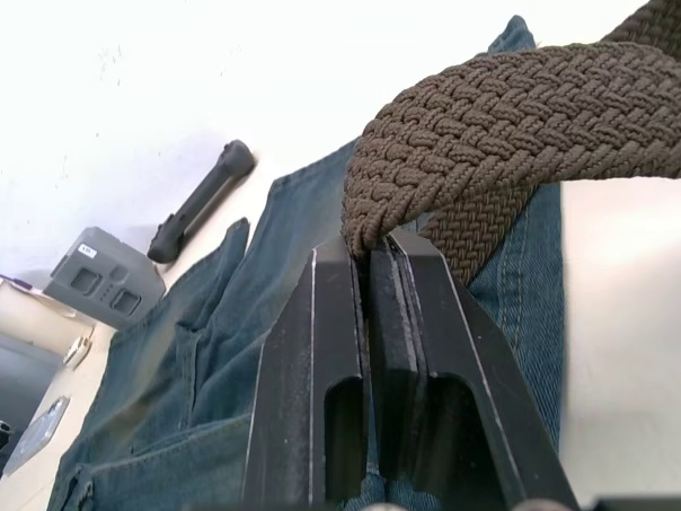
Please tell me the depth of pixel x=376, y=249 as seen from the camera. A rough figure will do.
8 centimeters.
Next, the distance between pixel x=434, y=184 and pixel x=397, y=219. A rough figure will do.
1 centimeter.
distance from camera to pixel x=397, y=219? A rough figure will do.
8 centimeters.
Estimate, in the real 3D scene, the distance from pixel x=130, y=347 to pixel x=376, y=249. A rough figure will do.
57 centimeters.
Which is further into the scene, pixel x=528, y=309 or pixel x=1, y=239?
Pixel x=1, y=239.
